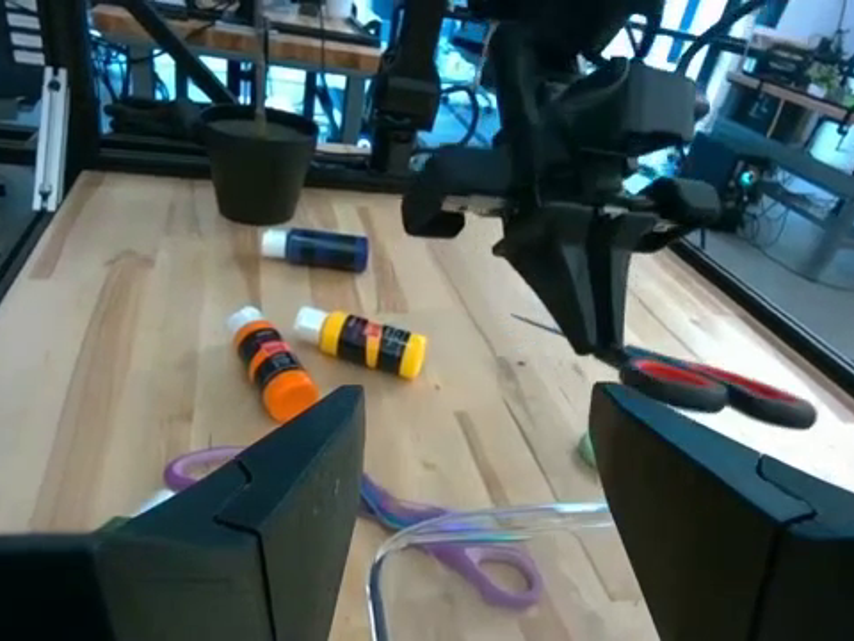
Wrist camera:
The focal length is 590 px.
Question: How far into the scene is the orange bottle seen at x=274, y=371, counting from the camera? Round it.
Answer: Approximately 15 inches.

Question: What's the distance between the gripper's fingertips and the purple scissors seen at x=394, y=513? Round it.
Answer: Approximately 10 inches.

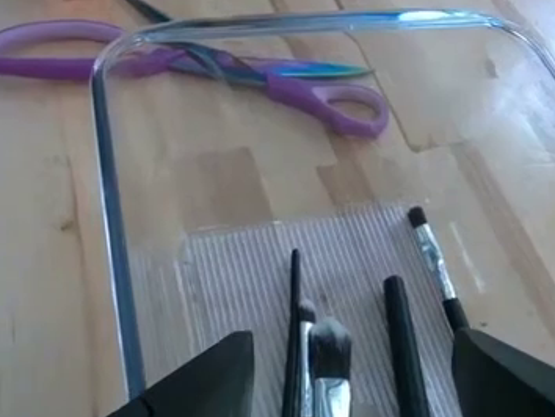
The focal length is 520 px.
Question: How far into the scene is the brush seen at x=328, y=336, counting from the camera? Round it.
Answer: Approximately 9 inches.

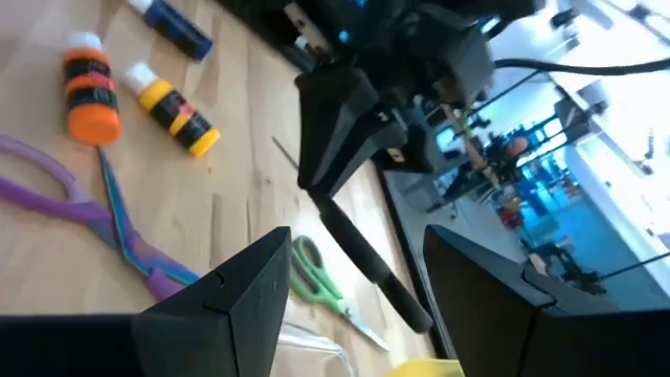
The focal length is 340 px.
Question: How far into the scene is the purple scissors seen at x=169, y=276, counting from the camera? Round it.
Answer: Approximately 10 inches.

